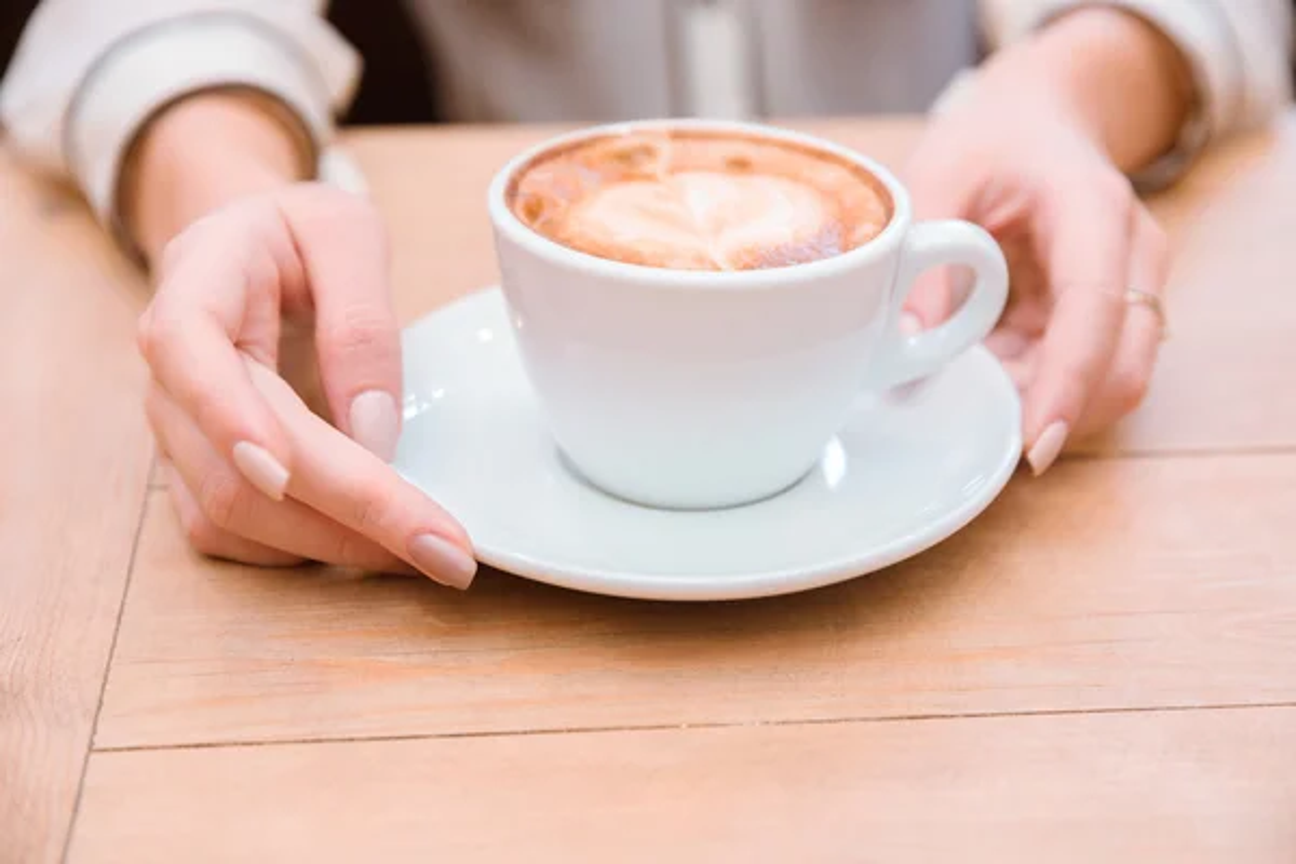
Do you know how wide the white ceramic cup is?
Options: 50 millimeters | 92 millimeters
92 millimeters
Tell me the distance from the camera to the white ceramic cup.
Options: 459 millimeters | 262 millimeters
459 millimeters
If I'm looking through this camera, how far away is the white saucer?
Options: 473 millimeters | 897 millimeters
473 millimeters
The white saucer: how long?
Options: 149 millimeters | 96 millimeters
149 millimeters
